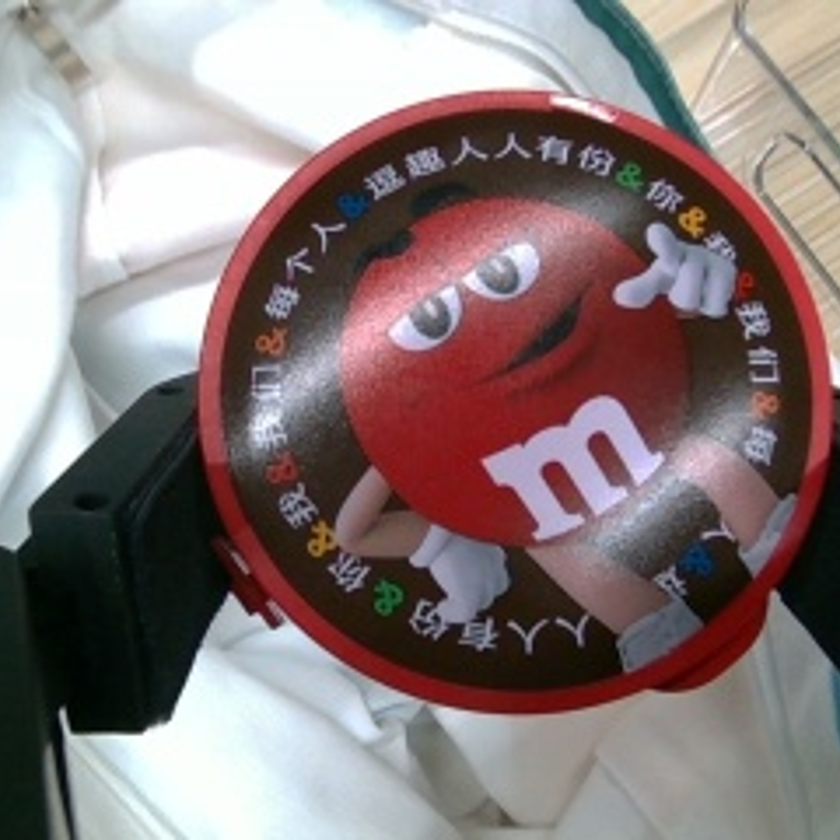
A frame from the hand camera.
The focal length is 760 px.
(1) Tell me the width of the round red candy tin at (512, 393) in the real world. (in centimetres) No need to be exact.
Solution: 7 cm
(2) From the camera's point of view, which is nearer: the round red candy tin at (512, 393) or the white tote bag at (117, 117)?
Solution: the round red candy tin
